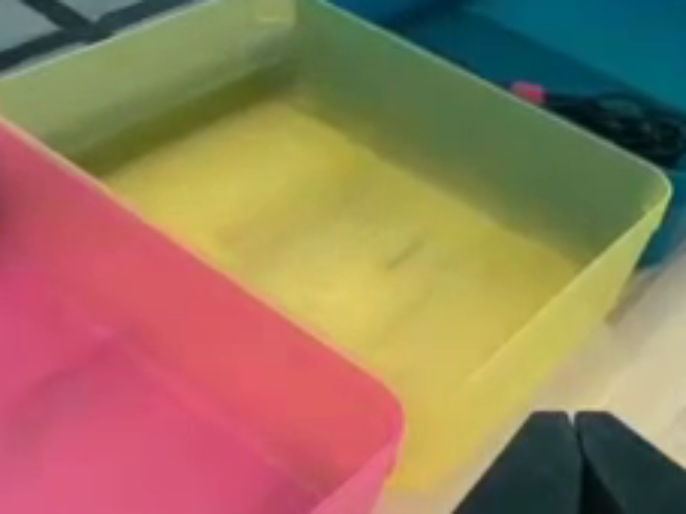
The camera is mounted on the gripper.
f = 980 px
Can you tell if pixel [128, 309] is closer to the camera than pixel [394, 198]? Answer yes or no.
Yes.

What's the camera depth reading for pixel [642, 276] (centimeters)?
48.1 cm.

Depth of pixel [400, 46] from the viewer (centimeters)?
50.6 cm.

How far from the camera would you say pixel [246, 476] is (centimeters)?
37.8 cm.

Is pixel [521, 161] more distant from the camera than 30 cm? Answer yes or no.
Yes.

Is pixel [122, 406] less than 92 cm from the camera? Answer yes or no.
Yes.

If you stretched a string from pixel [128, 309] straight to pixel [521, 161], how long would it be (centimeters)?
20.1 cm.

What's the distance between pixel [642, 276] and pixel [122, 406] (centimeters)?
25.5 cm.

